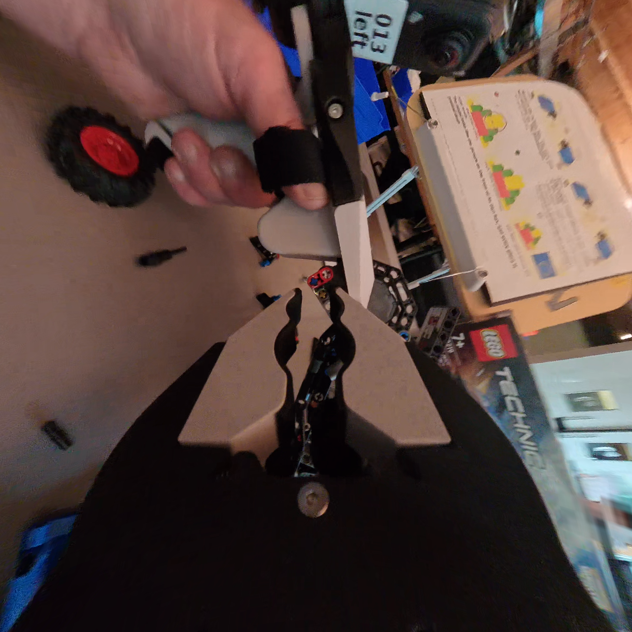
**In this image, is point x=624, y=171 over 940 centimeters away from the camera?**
No.

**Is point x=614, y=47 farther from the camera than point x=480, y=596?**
Yes.

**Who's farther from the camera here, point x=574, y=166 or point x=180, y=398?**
Point x=574, y=166.

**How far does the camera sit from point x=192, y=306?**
21.0 centimeters.

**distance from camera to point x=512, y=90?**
35.3 centimeters.

